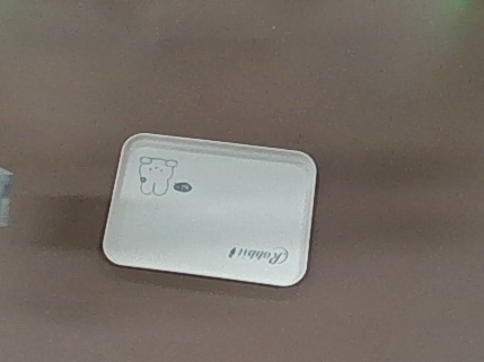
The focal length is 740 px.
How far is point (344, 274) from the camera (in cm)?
110.0
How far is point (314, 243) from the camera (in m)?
1.115
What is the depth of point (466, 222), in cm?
112.1
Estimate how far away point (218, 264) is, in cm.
110.6
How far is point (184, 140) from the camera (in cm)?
117.5
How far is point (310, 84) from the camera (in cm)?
121.4
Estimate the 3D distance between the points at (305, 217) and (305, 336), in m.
0.182
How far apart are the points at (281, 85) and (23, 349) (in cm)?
58.2
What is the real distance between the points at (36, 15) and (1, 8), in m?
0.063
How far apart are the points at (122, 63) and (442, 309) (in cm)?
64.4
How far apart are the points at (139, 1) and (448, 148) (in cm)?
57.1
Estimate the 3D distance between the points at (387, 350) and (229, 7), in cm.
62.6
